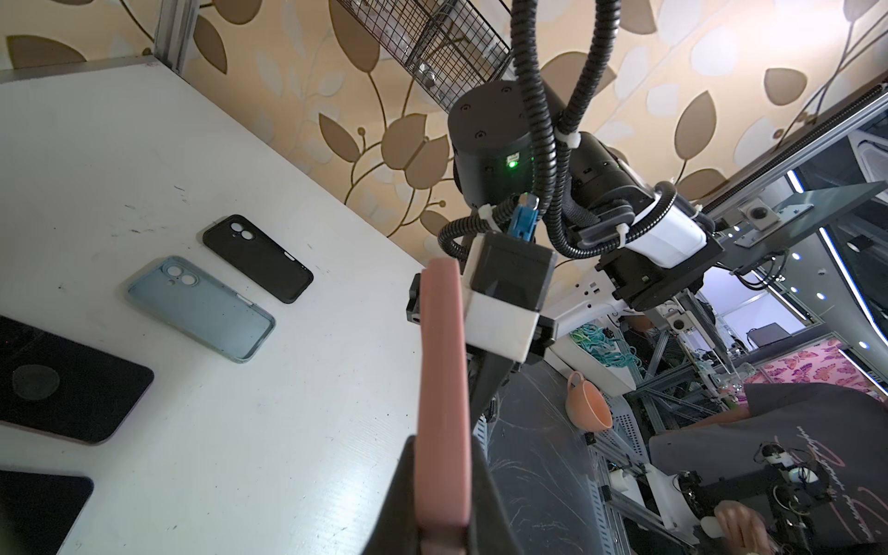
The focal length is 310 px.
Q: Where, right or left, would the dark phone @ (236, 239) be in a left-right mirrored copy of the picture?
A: Right.
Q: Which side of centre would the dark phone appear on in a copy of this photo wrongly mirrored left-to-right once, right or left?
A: Right.
